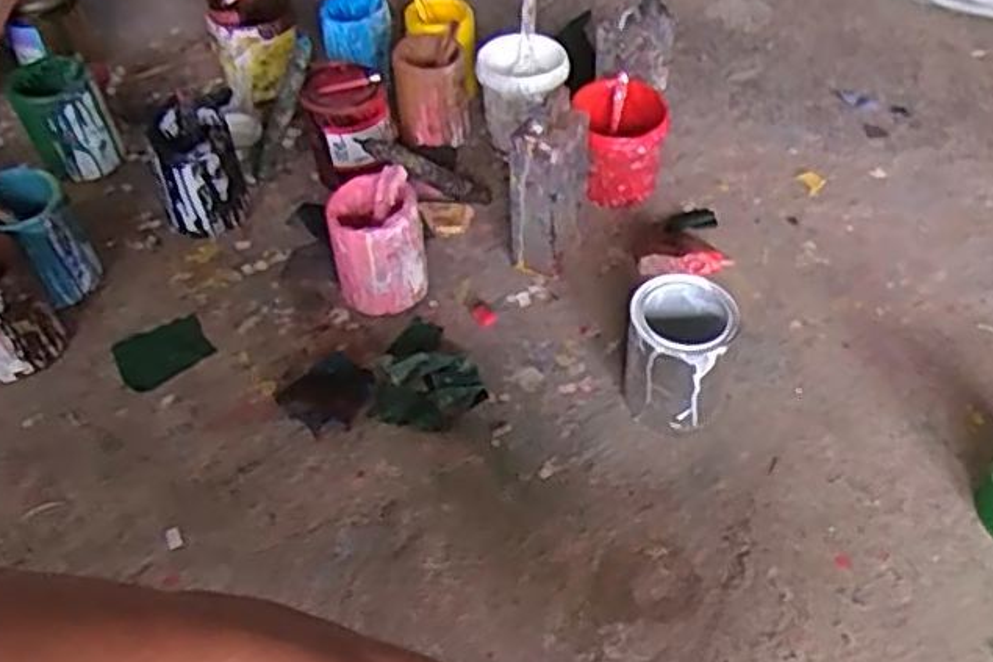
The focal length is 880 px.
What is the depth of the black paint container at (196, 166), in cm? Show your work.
Edges: (175, 94), (220, 234)
Real size ≈ 18.5 cm
Size in pixels = √((220 - 175)² + (234 - 94)²) = 147 px
Depth = focal length · real size / size in pixels = 880 · 18.5 / 147 = 110.7 cm
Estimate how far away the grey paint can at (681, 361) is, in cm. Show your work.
Edges: (681, 273), (681, 431)
Real size ≈ 16.6 cm
Size in pixels = 431 - 273 = 158 px
Depth = focal length · real size / size in pixels = 880 · 16.6 / 158 = 92.5 cm
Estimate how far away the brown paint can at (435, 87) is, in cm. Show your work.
Edges: (425, 34), (436, 148)
Real size ≈ 15.7 cm
Size in pixels = √((436 - 425)² + (148 - 34)²) = 115 px
Depth = focal length · real size / size in pixels = 880 · 15.7 / 115 = 120.1 cm
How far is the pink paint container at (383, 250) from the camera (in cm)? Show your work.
Edges: (364, 174), (392, 315)
Real size ≈ 16.6 cm
Size in pixels = √((392 - 364)² + (315 - 174)²) = 144 px
Depth = focal length · real size / size in pixels = 880 · 16.6 / 144 = 101.4 cm
